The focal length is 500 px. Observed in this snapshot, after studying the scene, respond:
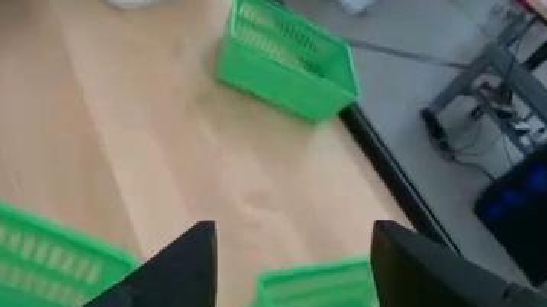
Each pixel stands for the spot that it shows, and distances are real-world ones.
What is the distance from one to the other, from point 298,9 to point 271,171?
259.3cm

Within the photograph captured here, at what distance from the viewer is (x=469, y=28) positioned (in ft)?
14.600

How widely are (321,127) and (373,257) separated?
0.440 metres

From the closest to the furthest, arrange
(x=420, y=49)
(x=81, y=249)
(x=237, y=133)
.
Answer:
(x=81, y=249) < (x=237, y=133) < (x=420, y=49)

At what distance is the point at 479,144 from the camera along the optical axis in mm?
2765

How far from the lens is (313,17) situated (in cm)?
294.6

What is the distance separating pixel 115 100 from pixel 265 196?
14.7 cm

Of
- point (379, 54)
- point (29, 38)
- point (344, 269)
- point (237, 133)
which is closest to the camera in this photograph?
point (344, 269)

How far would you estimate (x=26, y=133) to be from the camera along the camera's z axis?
328 millimetres

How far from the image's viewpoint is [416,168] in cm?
236.2

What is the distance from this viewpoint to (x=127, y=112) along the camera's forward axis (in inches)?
15.56

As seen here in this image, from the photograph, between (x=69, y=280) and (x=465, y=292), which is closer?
(x=465, y=292)

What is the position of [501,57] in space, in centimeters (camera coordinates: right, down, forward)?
(111.3, -47.1, 246.9)

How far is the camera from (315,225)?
1.401ft

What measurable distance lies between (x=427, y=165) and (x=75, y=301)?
2341 mm

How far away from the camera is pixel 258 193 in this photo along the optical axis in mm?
416

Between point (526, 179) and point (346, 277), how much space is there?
2170 mm

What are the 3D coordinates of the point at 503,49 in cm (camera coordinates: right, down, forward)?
(112.0, -50.8, 246.6)

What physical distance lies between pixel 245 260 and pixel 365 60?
268.4cm

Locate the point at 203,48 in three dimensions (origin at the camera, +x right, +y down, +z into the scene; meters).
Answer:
(-0.075, -0.112, 0.520)

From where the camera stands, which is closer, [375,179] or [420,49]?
[375,179]

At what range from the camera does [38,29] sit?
1.319ft

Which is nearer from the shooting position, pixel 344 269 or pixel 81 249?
pixel 81 249
